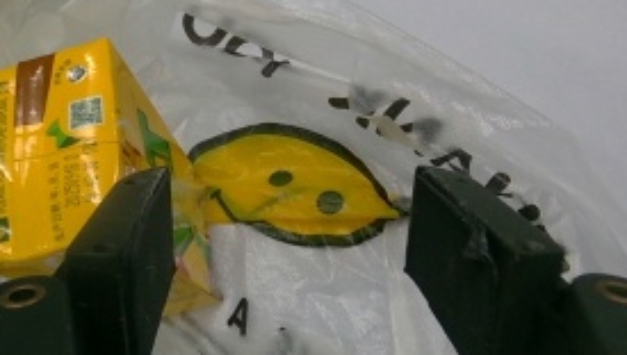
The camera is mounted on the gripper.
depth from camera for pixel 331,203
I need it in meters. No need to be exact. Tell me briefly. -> Estimated at 0.23 meters.
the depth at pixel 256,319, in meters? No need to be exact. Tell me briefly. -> Estimated at 0.21 meters.
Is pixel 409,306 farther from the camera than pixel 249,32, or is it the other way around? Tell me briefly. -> That would be pixel 249,32.
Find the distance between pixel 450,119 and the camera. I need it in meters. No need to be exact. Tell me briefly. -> Its depth is about 0.20 meters.
